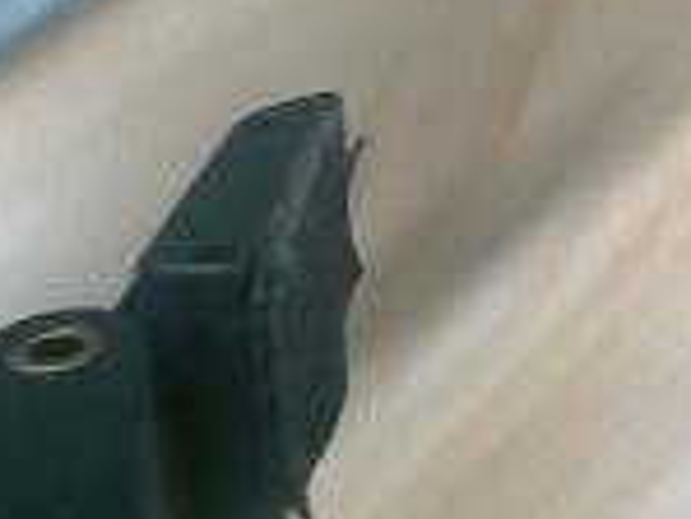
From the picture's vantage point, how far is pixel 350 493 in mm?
176

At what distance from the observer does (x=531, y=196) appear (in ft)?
0.586

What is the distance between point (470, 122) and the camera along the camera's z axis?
0.598ft

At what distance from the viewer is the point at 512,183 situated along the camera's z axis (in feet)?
0.589

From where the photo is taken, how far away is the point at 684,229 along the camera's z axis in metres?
0.174

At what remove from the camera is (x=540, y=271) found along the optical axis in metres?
0.176

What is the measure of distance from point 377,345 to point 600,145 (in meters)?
0.054

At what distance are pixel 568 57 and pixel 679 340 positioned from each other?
56 mm

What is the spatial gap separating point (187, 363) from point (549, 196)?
0.108m

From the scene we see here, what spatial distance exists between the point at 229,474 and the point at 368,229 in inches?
3.90

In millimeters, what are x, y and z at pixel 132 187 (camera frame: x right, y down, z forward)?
(-37, -13, 190)

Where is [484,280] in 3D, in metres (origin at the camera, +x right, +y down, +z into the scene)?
(0.025, 0.004, 0.178)

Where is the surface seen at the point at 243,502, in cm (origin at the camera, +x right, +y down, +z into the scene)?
(-0.8, 2.0, 8.8)

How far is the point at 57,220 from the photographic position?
0.191m

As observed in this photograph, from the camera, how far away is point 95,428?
0.236 feet

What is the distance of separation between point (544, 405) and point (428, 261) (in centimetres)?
3.2

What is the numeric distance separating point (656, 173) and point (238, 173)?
0.337ft

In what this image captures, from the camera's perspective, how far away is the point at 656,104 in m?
0.178
